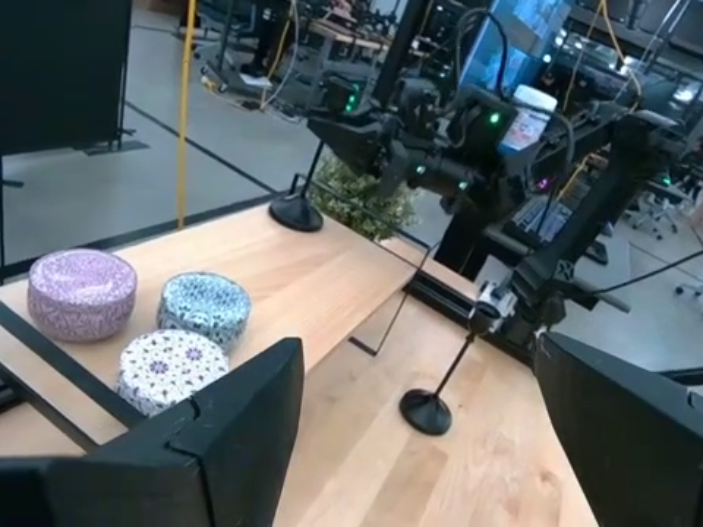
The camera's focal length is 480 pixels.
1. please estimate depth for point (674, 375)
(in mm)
672 mm
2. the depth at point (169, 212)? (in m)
2.513 m
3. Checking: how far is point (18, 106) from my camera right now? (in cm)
224.7 cm
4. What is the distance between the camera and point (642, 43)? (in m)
4.092 m
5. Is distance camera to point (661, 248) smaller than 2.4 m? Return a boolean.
false
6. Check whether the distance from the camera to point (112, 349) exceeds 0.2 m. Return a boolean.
true
